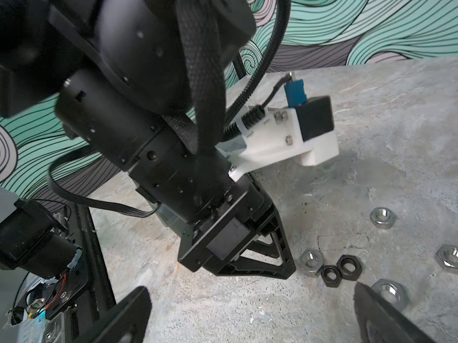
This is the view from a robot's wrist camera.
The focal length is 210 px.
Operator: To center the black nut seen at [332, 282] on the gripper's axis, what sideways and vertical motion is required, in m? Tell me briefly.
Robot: It's 0.084 m to the right and 0.091 m down.
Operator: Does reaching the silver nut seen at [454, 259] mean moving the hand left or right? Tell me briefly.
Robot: Right, I think.
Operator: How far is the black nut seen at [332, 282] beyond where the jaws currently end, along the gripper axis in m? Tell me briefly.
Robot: 0.078 m along the approach axis.
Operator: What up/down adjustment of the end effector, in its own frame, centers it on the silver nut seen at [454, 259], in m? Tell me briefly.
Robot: Move 0.057 m down.
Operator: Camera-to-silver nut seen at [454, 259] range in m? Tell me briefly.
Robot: Roughly 0.185 m from the viewpoint.
